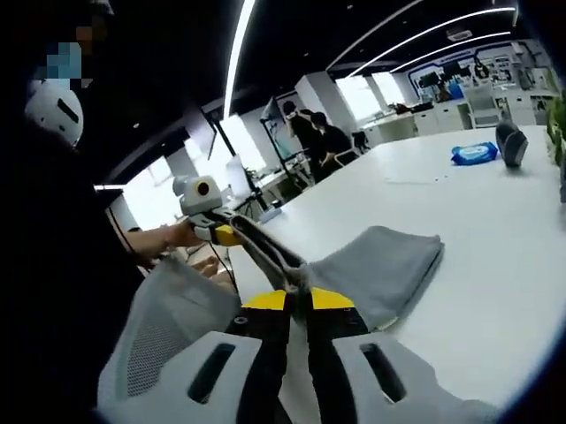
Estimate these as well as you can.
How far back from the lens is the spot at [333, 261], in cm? Approximately 32.7 centimeters.
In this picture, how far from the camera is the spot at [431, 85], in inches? I'd estimate 139.1 inches.
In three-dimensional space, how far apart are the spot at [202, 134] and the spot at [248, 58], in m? Around 2.867 meters, point to point.
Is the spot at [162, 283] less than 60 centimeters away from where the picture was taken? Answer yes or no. Yes.
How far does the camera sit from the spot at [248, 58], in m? Approximately 2.615 meters.
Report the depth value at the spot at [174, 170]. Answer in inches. Somewhere near 160.7 inches.
